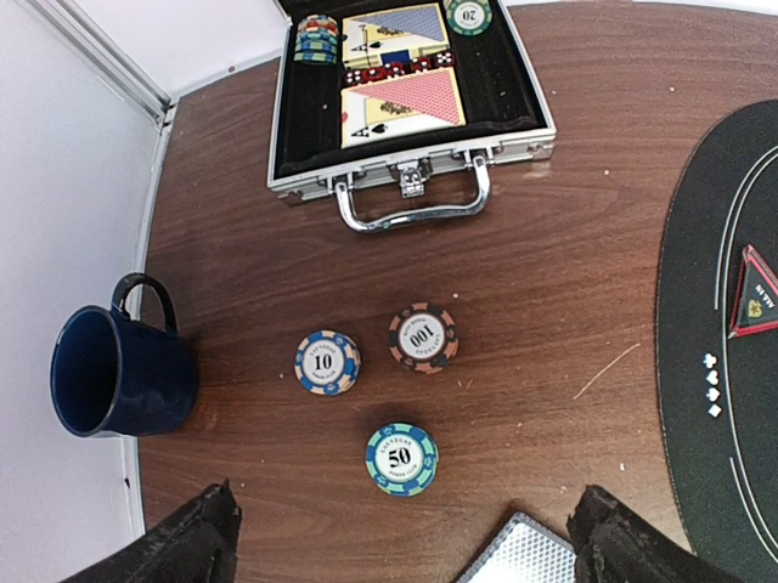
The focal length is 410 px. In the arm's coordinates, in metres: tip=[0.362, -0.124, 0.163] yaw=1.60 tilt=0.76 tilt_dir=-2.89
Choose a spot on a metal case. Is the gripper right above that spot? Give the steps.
Metal case: pixel (411, 167)
Spot straight below the gripper: (454, 466)
Offset right in the image: about -0.019 m
Offset up in the image: about 0.188 m
Image right, in the arm's axes = (cos(yaw), sin(yaw)) = (cos(1.60), sin(1.60)) = (-0.029, 1.000)
Image up, in the arm's axes = (-sin(yaw), cos(yaw)) = (-1.000, -0.029)
Move = offset right * image right + offset up * image up = -0.019 * (-0.029, 1.000) + 0.188 * (-1.000, -0.029) = (-0.187, -0.024) m
Target = tip + move = (0.362, -0.124) + (-0.187, -0.024) = (0.175, -0.148) m
Distance to move = sqrt((-0.187)^2 + (-0.024)^2) = 0.189 m
Lined up (within 0.02 m)? 0.189 >= 0.02, so no
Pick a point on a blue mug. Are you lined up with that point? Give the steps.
Blue mug: pixel (123, 373)
Spot straight below the gripper: (454, 466)
Offset right in the image: about -0.187 m
Offset up in the image: about 0.044 m
Image right, in the arm's axes = (cos(yaw), sin(yaw)) = (cos(1.60), sin(1.60)) = (-0.029, 1.000)
Image up, in the arm's axes = (-sin(yaw), cos(yaw)) = (-1.000, -0.029)
Move = offset right * image right + offset up * image up = -0.187 * (-0.029, 1.000) + 0.044 * (-1.000, -0.029) = (-0.039, -0.188) m
Target = tip + move = (0.362, -0.124) + (-0.039, -0.188) = (0.323, -0.312) m
Distance to move = sqrt((-0.039)^2 + (-0.188)^2) = 0.192 m
Lined up (within 0.02 m)? 0.192 >= 0.02, so no
